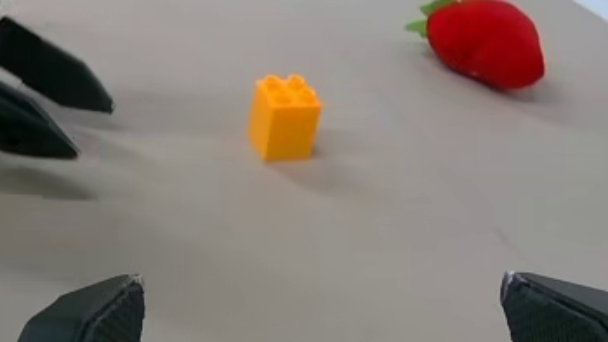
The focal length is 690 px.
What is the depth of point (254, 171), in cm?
37.4
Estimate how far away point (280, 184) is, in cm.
36.8
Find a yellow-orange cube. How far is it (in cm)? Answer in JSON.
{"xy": [285, 105], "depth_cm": 37.2}
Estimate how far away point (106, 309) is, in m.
0.083
